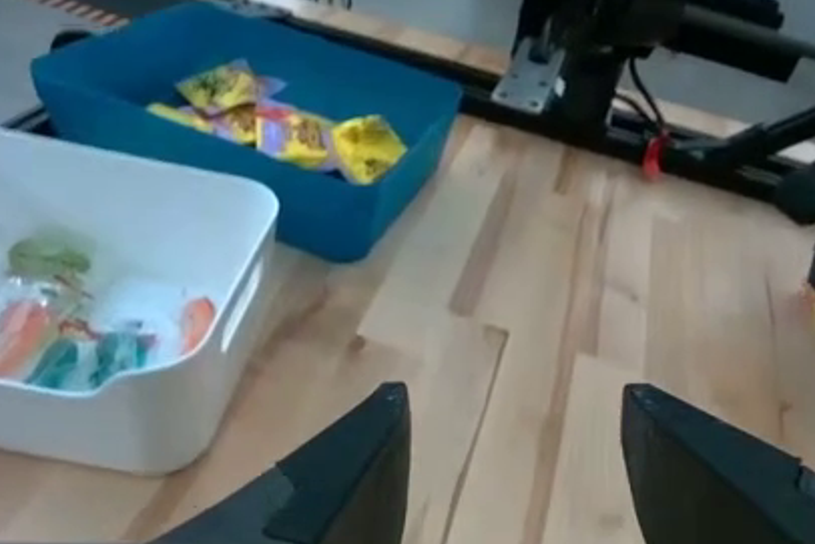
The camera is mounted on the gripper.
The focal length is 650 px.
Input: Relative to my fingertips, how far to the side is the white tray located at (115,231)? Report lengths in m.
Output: left 0.204
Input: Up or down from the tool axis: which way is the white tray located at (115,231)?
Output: down
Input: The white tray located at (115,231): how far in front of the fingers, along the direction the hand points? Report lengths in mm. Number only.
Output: 255
